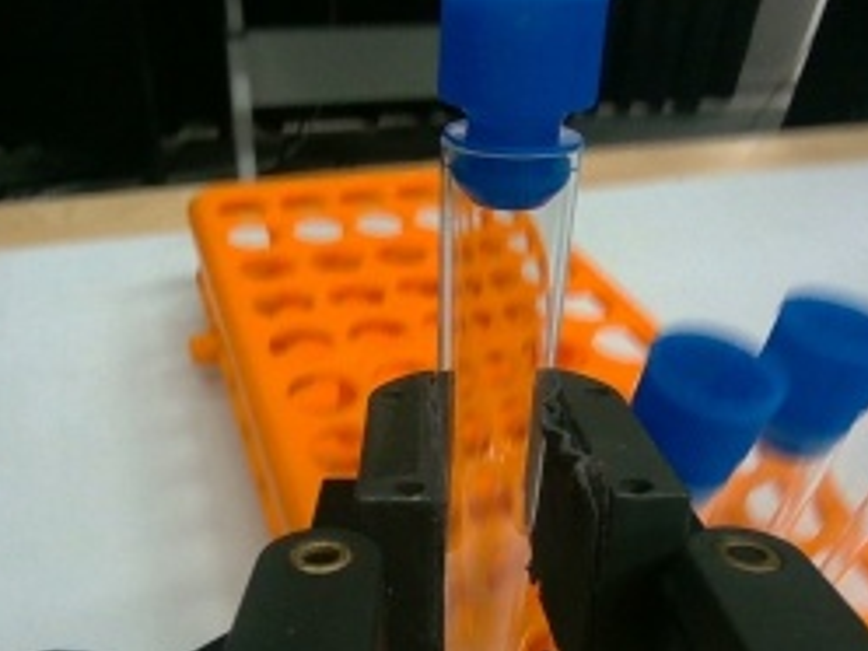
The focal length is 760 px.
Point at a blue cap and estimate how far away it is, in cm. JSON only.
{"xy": [834, 351], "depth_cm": 9.5}
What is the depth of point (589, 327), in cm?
23.1
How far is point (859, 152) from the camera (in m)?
0.57
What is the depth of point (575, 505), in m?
0.08
